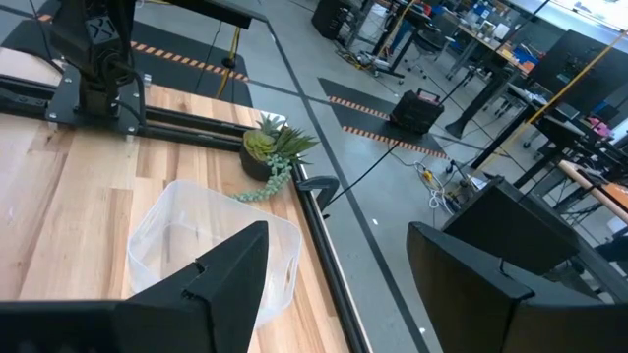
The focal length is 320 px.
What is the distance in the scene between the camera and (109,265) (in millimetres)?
394

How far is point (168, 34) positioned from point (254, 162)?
273.2 cm

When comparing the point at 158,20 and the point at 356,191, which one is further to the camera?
the point at 158,20

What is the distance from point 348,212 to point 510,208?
1.017 metres

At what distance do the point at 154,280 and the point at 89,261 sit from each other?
10.4cm

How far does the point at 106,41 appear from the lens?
1.422 ft

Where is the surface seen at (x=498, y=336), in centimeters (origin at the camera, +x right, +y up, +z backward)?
(3.7, -3.2, -6.4)

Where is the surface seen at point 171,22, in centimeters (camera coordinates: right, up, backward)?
(-133.0, 144.4, -298.0)

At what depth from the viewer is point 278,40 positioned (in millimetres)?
3886

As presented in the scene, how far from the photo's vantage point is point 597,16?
3.999 m

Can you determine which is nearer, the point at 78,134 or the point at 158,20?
the point at 78,134

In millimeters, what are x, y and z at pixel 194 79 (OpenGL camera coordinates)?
(-912, 743, -2438)

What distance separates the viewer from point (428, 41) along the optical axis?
14.859 feet

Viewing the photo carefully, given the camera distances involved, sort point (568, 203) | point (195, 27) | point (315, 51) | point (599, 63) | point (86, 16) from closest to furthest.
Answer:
point (86, 16) → point (599, 63) → point (568, 203) → point (195, 27) → point (315, 51)

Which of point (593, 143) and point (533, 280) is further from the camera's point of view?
point (593, 143)

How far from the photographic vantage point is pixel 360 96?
12.290ft

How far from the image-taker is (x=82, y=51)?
17.04 inches

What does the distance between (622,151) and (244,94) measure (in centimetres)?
270.9

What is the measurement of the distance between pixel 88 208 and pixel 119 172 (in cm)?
8.3

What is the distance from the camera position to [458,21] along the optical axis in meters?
4.532

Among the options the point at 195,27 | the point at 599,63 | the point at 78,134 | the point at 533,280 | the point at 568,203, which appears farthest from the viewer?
the point at 195,27

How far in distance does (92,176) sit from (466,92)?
556.8 cm

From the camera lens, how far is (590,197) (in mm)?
2612
